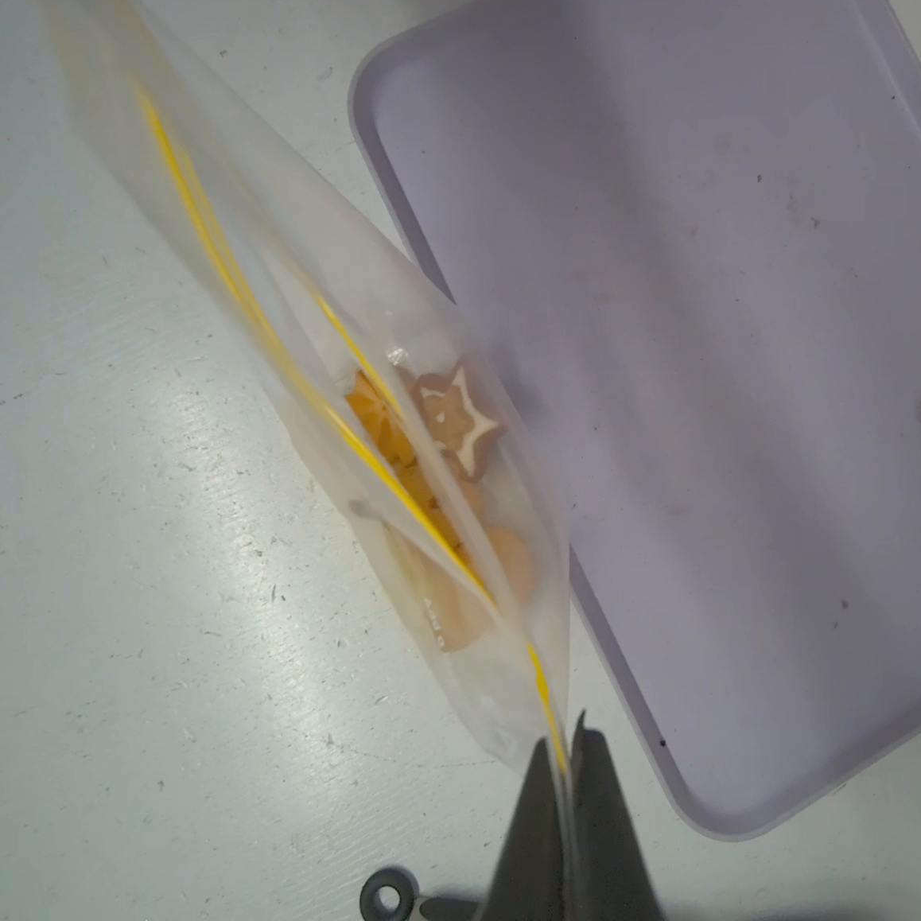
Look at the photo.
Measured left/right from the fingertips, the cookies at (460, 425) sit 0.029 m to the left.
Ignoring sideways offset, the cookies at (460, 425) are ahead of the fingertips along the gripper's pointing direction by 0.169 m.
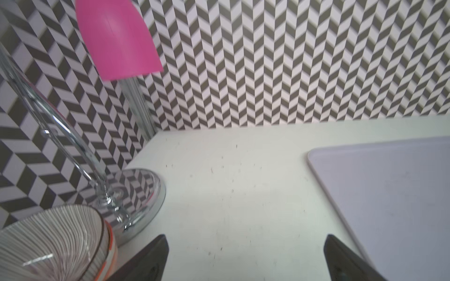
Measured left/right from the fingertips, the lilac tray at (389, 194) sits 0.239 m to the right.
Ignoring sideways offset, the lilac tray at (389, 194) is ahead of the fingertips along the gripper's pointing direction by 0.126 m.
